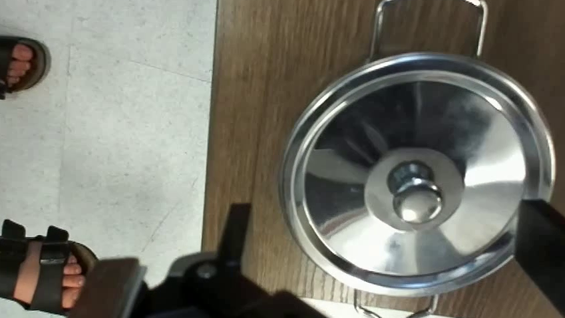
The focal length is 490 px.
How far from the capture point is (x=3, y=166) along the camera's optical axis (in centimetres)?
98.4

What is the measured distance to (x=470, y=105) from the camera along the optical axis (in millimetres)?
154

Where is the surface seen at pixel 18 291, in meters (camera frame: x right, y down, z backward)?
(-0.355, 0.179, -0.674)

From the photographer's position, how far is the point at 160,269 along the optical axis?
1.05 m

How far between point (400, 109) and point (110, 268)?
0.10 metres

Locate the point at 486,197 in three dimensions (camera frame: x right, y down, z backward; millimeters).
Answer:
(72, 14, -169)

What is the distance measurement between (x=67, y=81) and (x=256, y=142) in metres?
0.80

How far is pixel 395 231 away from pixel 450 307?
2.99 inches

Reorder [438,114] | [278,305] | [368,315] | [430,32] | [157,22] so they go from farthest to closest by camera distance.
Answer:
[157,22] → [368,315] → [430,32] → [438,114] → [278,305]

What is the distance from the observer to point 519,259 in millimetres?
158

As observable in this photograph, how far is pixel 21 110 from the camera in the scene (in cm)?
93.2

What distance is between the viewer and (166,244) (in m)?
1.02

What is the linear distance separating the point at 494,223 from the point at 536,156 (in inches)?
1.16

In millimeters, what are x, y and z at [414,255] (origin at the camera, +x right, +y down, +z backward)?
(51, 37, -184)

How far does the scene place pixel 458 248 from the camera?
180mm

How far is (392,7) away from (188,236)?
88.4cm

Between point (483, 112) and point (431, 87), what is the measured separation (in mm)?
19

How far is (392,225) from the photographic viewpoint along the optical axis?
17.9 centimetres

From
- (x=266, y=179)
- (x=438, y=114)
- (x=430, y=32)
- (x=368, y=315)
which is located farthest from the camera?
(x=368, y=315)

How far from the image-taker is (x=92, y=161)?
95.9cm

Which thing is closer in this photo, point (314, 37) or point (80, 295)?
point (80, 295)

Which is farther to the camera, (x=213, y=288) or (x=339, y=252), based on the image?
(x=339, y=252)

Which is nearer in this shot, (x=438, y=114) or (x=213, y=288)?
(x=213, y=288)
